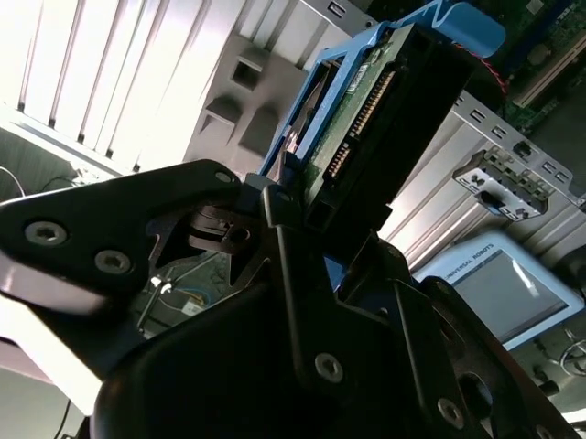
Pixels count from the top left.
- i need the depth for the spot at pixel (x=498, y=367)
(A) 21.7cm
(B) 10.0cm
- B
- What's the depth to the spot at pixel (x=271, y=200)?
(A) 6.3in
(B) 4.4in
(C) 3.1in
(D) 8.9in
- B
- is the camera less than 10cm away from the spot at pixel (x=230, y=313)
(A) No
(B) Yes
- B
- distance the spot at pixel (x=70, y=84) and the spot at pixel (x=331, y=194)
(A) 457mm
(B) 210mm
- A
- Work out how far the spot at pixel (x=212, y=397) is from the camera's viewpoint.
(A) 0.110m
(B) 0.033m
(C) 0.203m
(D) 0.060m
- D
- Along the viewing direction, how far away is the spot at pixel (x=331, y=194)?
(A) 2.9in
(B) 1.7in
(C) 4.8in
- C
